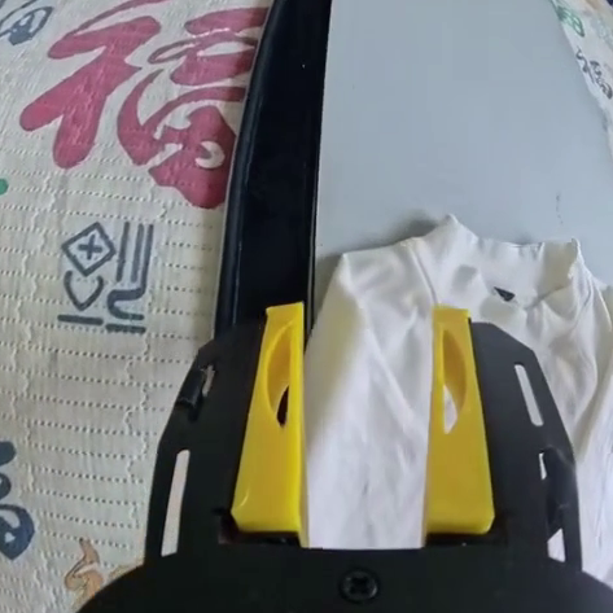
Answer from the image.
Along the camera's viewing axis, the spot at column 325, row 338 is 26.5 centimeters out.
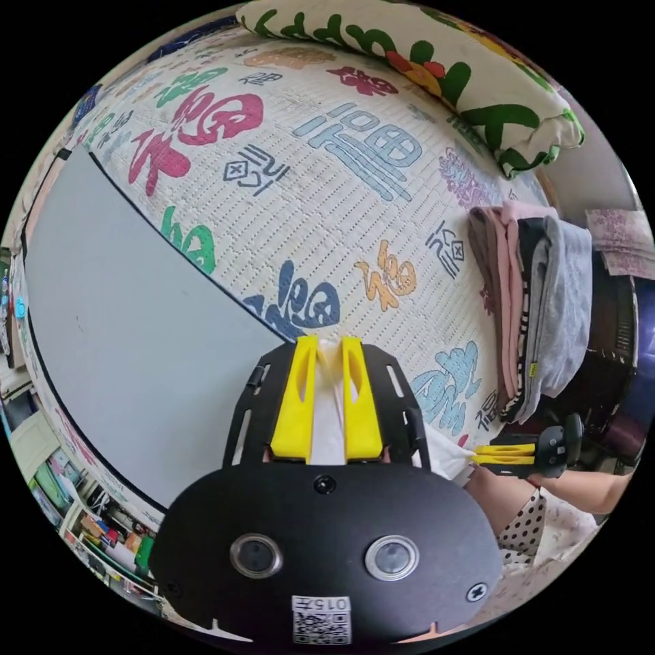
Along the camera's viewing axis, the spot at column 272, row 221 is 23.1 centimeters out.
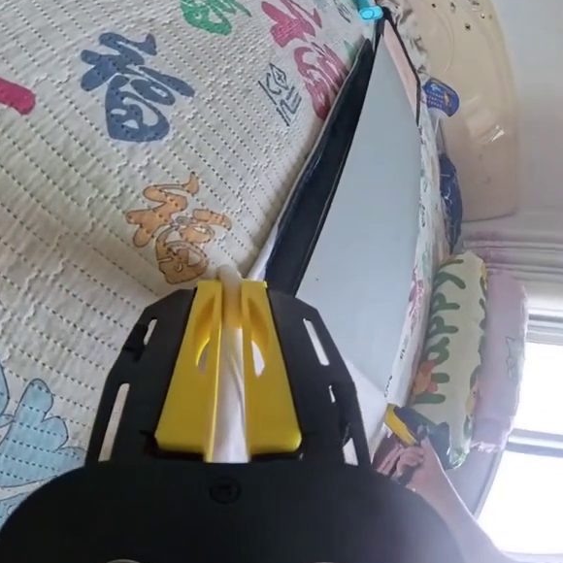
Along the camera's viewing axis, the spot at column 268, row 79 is 27.7 centimeters out.
